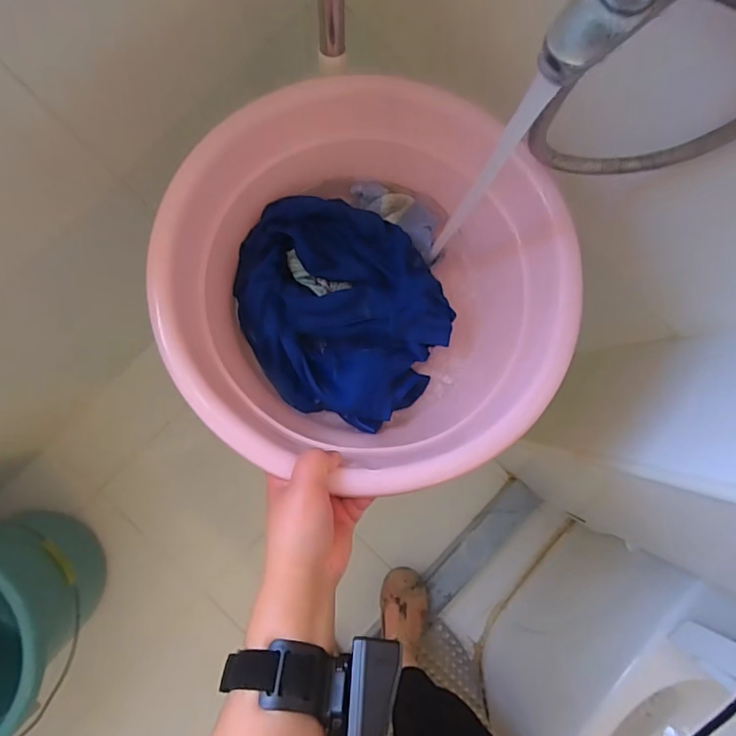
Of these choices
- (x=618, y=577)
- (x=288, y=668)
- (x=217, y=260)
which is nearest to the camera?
(x=288, y=668)

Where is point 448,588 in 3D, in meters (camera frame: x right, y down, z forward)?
(0.163, 0.448, 0.996)

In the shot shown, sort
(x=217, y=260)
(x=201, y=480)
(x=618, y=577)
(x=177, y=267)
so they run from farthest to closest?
(x=201, y=480) → (x=618, y=577) → (x=217, y=260) → (x=177, y=267)

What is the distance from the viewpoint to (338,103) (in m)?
0.417

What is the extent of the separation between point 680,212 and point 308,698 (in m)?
0.508

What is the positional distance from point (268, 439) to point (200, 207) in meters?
0.195

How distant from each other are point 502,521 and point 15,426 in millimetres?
960

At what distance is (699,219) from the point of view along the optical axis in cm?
45.2

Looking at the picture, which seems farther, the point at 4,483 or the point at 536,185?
the point at 4,483

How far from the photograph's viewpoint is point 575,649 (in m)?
0.801

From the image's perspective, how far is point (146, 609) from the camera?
1.268 m

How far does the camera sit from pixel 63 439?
0.993 metres

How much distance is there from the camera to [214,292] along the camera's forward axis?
1.458 feet

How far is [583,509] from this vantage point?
903mm

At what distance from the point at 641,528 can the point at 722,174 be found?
55.2 centimetres

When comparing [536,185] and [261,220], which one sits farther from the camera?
[261,220]

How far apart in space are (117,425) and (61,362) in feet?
0.655

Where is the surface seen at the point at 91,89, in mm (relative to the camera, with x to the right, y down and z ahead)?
(-252, -254, 452)

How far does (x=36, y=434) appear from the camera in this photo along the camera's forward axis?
95.3cm

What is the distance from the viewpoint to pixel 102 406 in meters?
1.036

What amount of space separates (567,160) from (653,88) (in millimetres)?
91

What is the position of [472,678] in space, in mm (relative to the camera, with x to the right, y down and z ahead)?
(219, 654, 1028)
